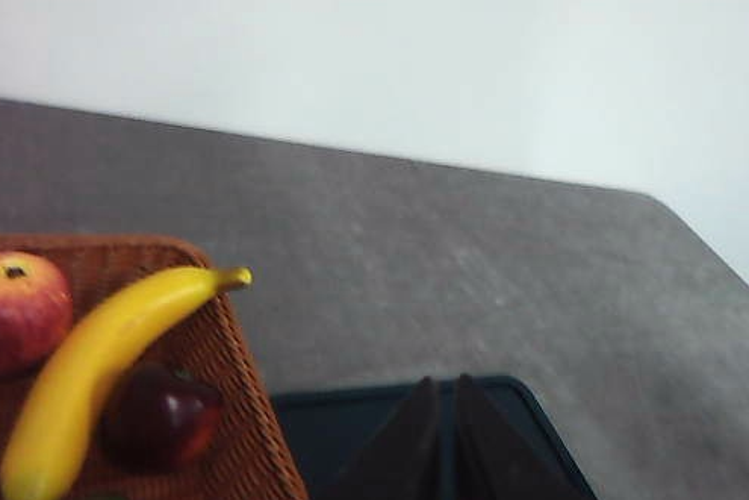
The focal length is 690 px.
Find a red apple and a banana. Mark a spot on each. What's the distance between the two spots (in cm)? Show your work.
Red apple: at (9, 294), depth ≈ 39.9 cm
Banana: at (47, 446), depth ≈ 37.5 cm
Gap in the image plane ≈ 8.8 cm
Depth gap = 39.9 - 37.5 = 2.4 cm
Distance = √(gap in the image plane² + depth gap²) = √(8.8² + 2.4²) = 9.1 cm
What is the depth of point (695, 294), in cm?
100.8
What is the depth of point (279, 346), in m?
0.57
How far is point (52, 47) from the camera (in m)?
0.65
